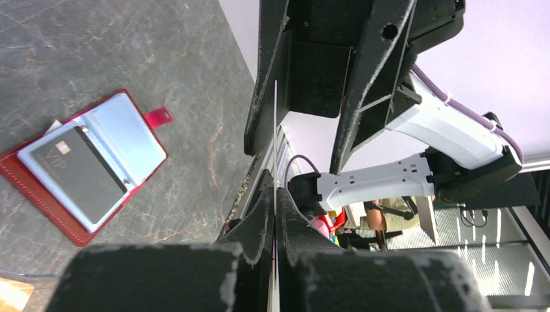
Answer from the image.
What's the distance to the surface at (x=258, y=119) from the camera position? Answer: 15.1 cm
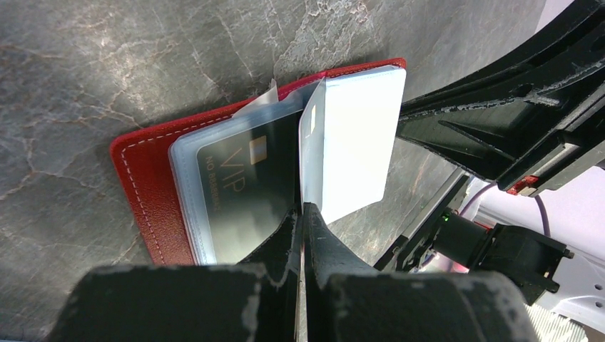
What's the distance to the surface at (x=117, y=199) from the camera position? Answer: 10.4 cm
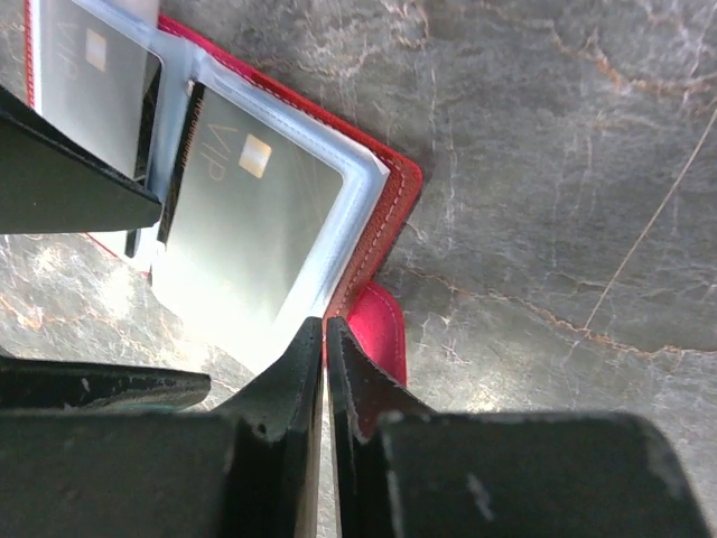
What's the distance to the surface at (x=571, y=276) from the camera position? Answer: 12.6 cm
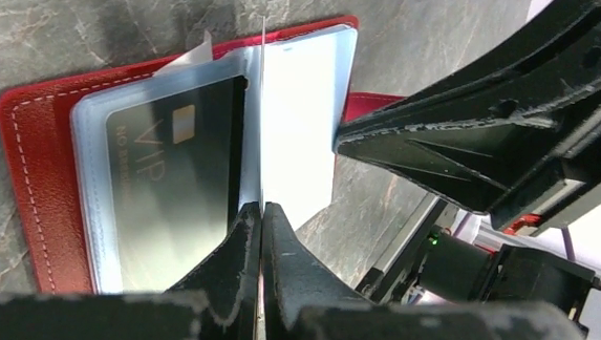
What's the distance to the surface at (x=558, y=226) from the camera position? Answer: 20.8 cm
